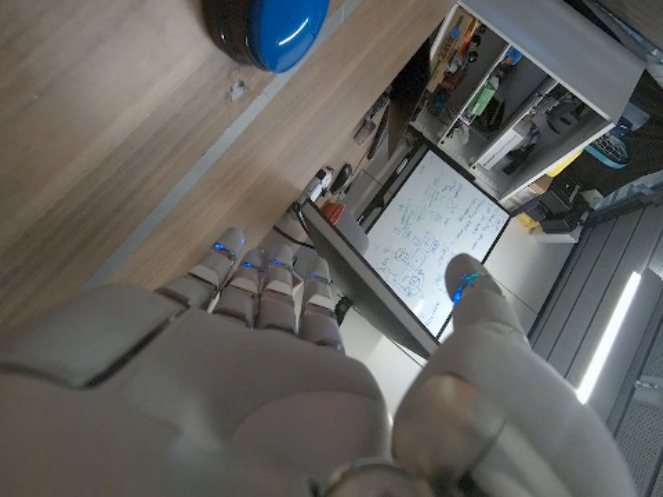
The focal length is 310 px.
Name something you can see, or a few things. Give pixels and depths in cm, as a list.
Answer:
- button [267,28]: 17.2 cm

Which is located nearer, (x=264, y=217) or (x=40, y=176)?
(x=40, y=176)

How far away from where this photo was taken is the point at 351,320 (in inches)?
85.55

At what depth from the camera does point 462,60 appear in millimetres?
1792

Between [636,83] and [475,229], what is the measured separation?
101.3cm

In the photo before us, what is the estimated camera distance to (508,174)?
2.27 metres

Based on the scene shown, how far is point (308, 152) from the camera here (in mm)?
445

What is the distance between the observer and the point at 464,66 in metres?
1.89

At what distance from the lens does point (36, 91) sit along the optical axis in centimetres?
13.2

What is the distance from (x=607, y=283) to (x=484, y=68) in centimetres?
146.6

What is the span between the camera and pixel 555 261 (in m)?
2.32

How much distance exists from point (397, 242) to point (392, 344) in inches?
26.66

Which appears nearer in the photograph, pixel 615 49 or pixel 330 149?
pixel 330 149

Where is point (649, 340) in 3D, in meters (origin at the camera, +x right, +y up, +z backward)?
(1.564, -0.418, -1.443)

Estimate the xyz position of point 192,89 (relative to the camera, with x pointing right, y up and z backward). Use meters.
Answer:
(-0.088, 0.093, -0.199)

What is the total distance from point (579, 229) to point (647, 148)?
60.8 cm

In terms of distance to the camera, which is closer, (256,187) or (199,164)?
(199,164)

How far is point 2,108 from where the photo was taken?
126mm
